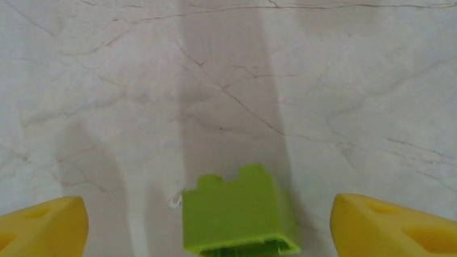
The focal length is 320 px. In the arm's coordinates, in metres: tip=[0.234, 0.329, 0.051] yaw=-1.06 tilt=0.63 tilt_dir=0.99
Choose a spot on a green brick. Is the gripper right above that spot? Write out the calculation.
Green brick: pixel (239, 212)
Where the gripper would land: (216, 204)
Offset right in the image ≈ 0.008 m
Offset up in the image ≈ -0.002 m
Image right, in the arm's axes = (cos(yaw), sin(yaw)) = (cos(-1.06), sin(-1.06)) = (0.489, -0.872)
Image up, in the arm's axes = (-sin(yaw), cos(yaw)) = (0.872, 0.489)
Move = offset right × image right + offset up × image up = 0.008 × (0.489, -0.872) + (-0.002) × (0.872, 0.489) = (0.002, -0.008) m
Target = tip + move = (0.234, 0.329) + (0.002, -0.008) = (0.236, 0.321) m
Distance to move = √(0.002² + (-0.008)²) = 0.008 m
Lined up (within 0.02 m)? 0.008 < 0.02, so yes
